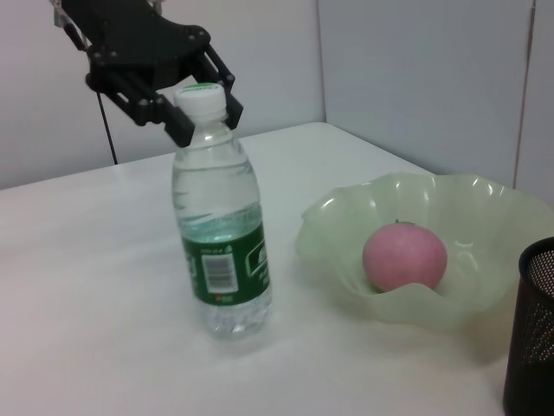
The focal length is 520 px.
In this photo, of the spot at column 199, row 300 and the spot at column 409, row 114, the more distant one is the spot at column 409, row 114.
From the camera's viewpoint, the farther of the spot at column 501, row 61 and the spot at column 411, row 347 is the spot at column 501, row 61.
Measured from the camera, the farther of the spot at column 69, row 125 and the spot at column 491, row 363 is the spot at column 69, row 125.
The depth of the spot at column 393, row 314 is 39.0 centimeters.
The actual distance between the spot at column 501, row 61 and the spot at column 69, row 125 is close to 59.7 centimeters.
